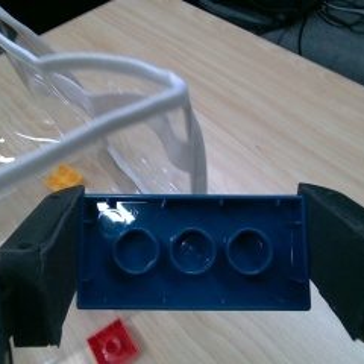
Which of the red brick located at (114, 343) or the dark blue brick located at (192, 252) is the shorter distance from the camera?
dark blue brick
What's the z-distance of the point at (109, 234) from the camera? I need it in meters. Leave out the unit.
0.090
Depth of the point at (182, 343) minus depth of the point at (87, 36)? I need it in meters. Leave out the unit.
-0.274
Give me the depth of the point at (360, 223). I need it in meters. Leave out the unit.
0.075
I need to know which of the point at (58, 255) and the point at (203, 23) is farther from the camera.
point at (203, 23)
